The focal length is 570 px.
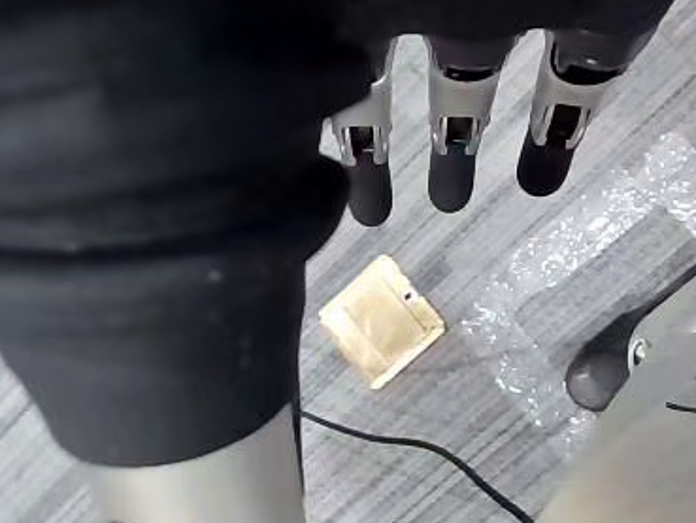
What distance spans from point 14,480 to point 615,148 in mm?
823

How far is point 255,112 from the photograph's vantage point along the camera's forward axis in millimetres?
48

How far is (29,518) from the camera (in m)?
0.768

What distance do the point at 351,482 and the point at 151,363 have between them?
59.2 centimetres

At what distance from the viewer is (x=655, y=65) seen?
0.503 meters

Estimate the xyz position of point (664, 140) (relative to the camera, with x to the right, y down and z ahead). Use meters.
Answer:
(0.290, -0.111, 0.496)

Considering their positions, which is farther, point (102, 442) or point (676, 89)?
point (676, 89)

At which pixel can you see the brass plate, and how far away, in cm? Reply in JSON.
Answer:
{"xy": [383, 323], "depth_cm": 59.2}

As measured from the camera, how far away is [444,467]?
56.4 cm

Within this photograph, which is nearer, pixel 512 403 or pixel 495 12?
pixel 495 12

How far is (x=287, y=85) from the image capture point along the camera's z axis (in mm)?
49

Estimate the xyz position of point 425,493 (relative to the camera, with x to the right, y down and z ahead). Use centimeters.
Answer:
(7.8, 23.8, 57.0)

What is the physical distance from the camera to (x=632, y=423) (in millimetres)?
152

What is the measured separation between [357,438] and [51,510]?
42.7 cm

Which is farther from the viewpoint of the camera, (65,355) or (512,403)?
(512,403)

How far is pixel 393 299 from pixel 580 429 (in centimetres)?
22.3

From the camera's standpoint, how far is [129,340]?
54 millimetres

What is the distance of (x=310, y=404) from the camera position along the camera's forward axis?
624 millimetres
